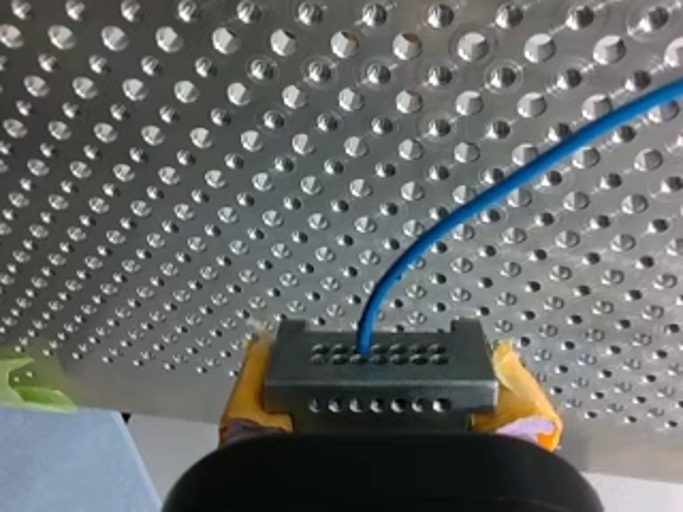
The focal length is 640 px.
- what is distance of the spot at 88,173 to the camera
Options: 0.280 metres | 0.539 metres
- 0.280 metres
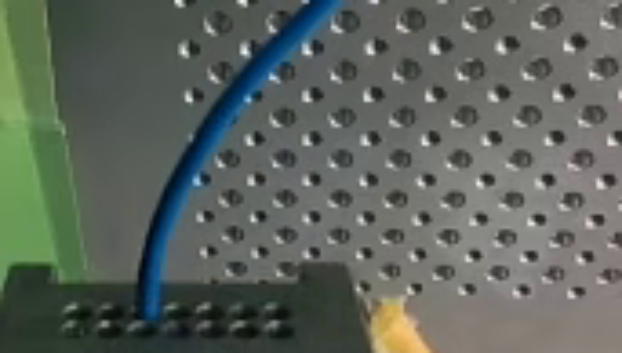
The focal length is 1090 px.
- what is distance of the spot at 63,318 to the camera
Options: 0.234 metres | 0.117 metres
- 0.117 metres
